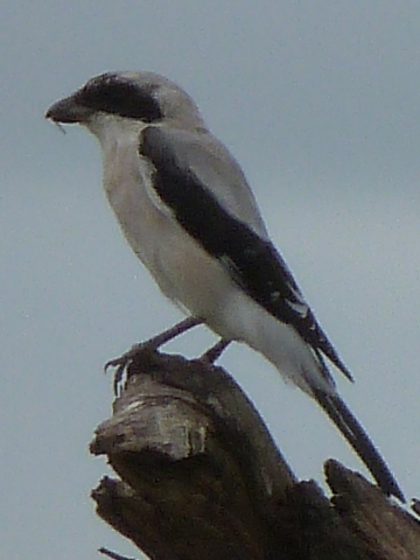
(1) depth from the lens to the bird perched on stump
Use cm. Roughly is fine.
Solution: 60 cm
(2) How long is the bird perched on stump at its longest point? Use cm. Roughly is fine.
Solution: 19 cm
